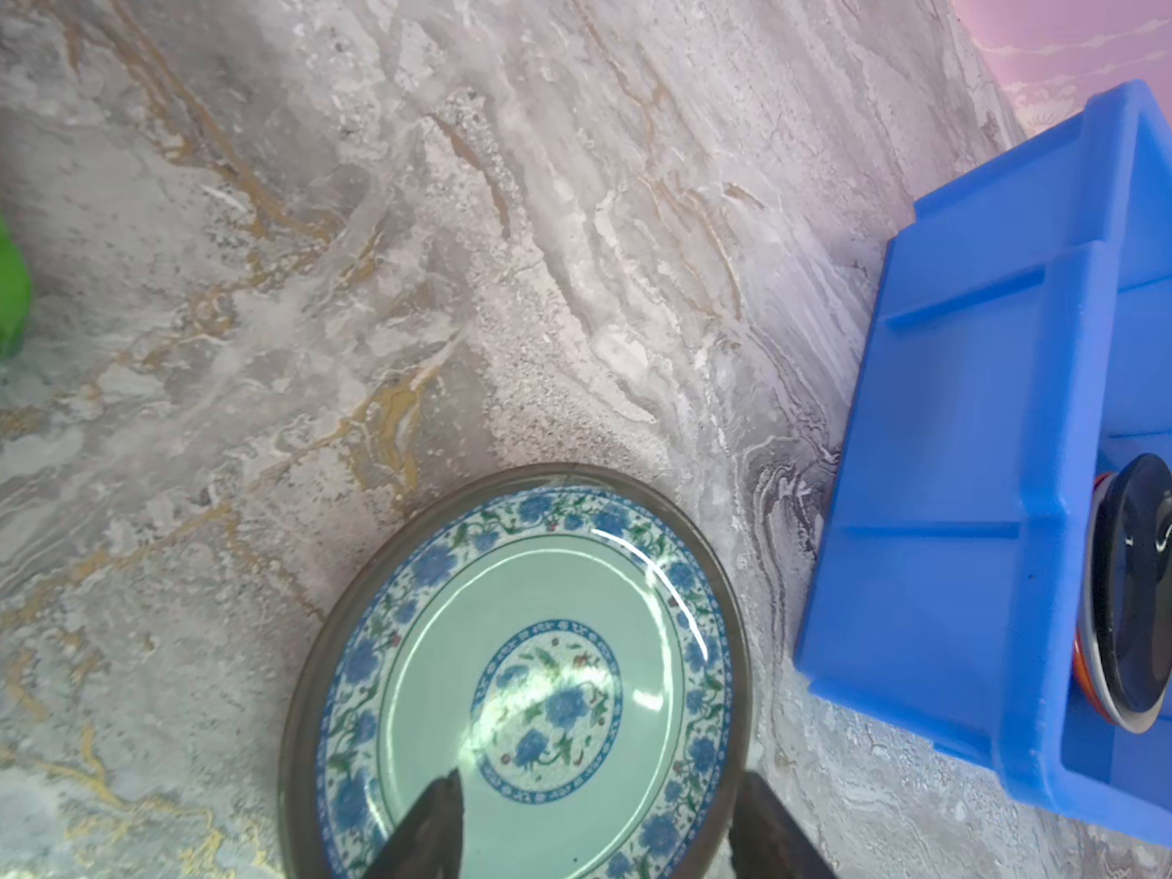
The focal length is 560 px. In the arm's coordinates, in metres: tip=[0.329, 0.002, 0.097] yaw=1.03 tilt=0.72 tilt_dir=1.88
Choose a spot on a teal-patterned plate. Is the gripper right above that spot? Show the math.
Teal-patterned plate: at (530, 654)
Spot straight below the gripper: (450, 682)
Gap right in the image ≈ 0.027 m
Gap up in the image ≈ 0.004 m
Image right, in the arm's axes = (cos(yaw), sin(yaw)) = (cos(1.03), sin(1.03)) = (0.515, 0.857)
Image up, in the arm's axes = (-sin(yaw), cos(yaw)) = (-0.857, 0.515)
Move = gap right × image right + gap up × image up = 0.027 × (0.515, 0.857) + 0.004 × (-0.857, 0.515) = (0.010, 0.025) m
New position = tip + move = (0.329, 0.002) + (0.010, 0.025) = (0.339, 0.027) m
Distance to move = √(0.010² + 0.025²) = 0.027 m
Lined up (within 0.02 m)? 0.027 ≥ 0.02, so no
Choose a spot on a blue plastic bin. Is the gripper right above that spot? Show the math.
Blue plastic bin: at (1069, 341)
Spot straight below the gripper: (450, 682)
Gap right in the image ≈ 0.164 m
Gap up in the image ≈ 0.095 m
Image right, in the arm's axes = (cos(yaw), sin(yaw)) = (cos(1.03), sin(1.03)) = (0.515, 0.857)
Image up, in the arm's axes = (-sin(yaw), cos(yaw)) = (-0.857, 0.515)
Move = gap right × image right + gap up × image up = 0.164 × (0.515, 0.857) + 0.095 × (-0.857, 0.515) = (0.003, 0.189) m
New position = tip + move = (0.329, 0.002) + (0.003, 0.189) = (0.332, 0.191) m
Distance to move = √(0.003² + 0.189²) = 0.189 m
Lined up (within 0.02 m)? 0.189 ≥ 0.02, so no
